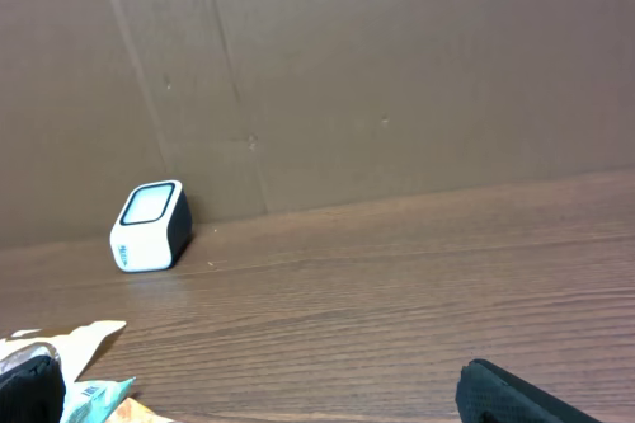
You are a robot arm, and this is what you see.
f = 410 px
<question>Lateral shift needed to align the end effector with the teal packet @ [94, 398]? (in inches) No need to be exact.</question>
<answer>6 inches left</answer>
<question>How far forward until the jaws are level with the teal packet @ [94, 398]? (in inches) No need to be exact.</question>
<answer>7 inches</answer>
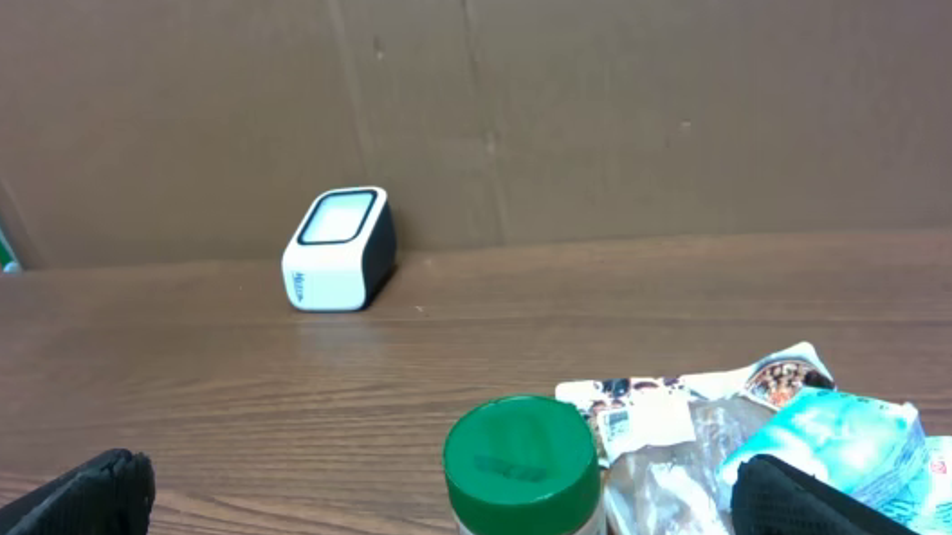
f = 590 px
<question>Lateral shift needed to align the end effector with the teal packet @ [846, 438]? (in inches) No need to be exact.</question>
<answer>6 inches right</answer>
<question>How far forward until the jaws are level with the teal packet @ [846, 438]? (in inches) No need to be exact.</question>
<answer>5 inches</answer>
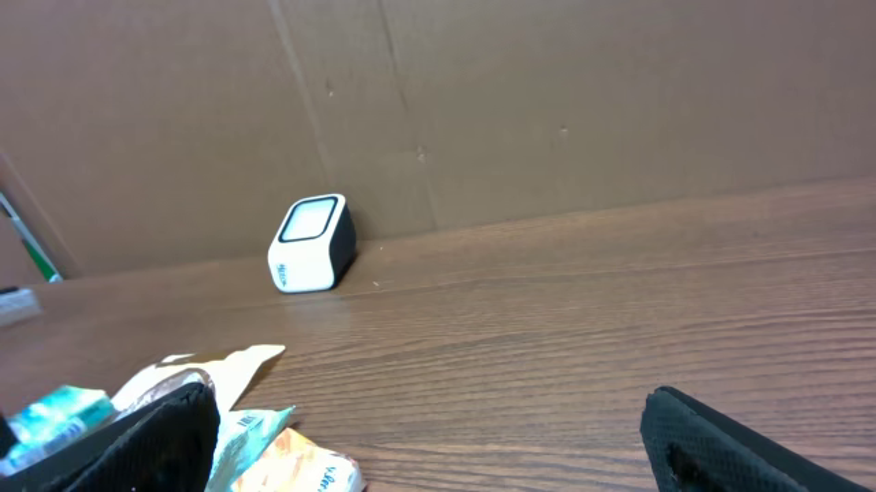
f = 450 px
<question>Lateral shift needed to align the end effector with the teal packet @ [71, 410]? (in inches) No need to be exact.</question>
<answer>12 inches left</answer>
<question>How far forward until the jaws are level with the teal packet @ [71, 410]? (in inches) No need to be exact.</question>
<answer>8 inches</answer>
